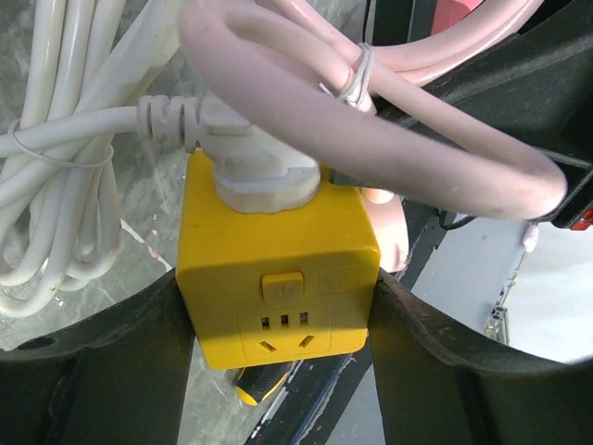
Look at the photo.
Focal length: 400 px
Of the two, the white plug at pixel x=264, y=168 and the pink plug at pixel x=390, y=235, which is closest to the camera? the white plug
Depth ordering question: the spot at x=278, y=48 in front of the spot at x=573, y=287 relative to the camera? yes
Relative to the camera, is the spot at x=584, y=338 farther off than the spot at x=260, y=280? yes
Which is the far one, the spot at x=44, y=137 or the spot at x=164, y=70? the spot at x=164, y=70
